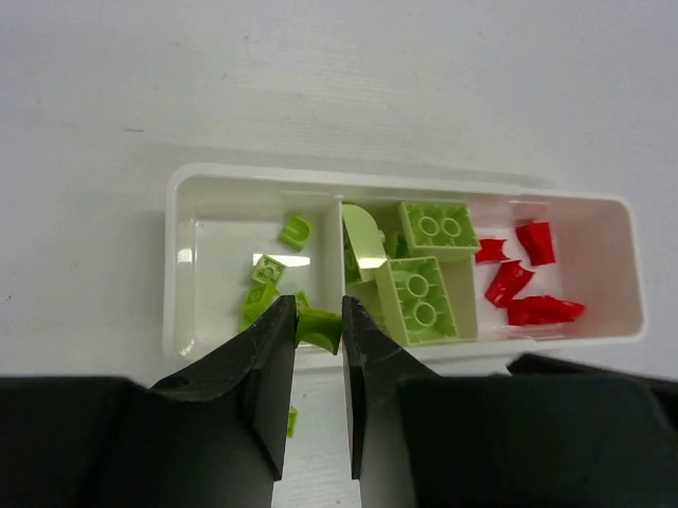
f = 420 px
Reading the objects left to right like words in a sentence, does the small lime-green lego seen at (295, 235) come before or after the tiny green lego seen at (439, 230)?
before
To shift a zoomed-in viewing window from the small lime-green lego seen at (295, 235) over to the tiny green lego seen at (439, 230), would the window move left or right?
right
